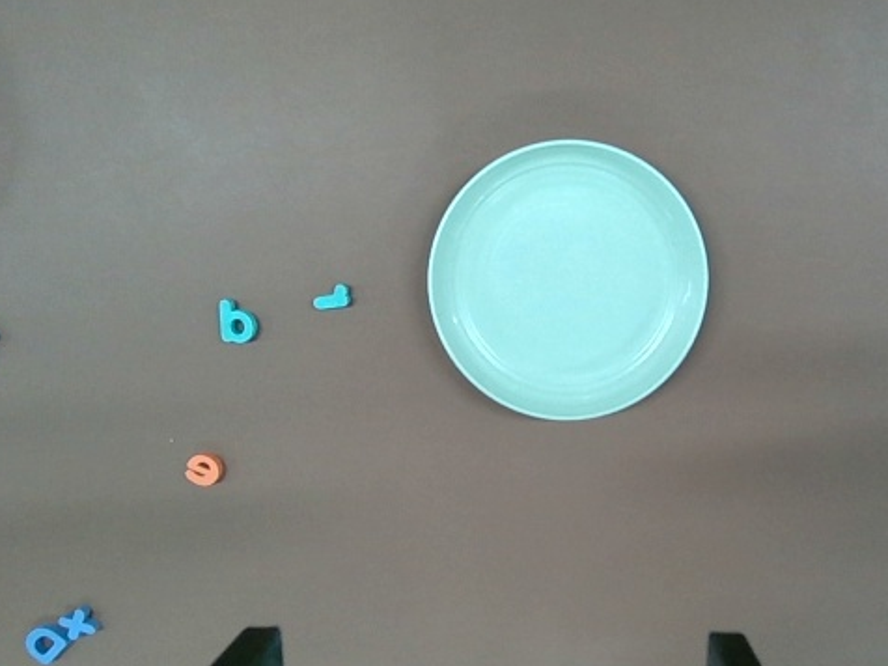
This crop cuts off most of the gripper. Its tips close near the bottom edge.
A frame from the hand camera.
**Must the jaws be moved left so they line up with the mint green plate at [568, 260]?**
No

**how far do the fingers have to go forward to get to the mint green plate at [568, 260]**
Approx. 37.9 cm.

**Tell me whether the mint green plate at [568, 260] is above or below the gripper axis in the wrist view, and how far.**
Moving 10.8 cm up aligns it.

